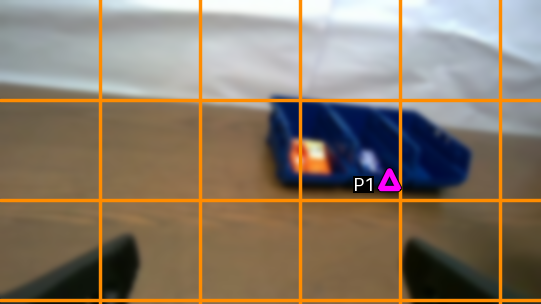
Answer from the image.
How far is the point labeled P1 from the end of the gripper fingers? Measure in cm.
35.6 centimeters
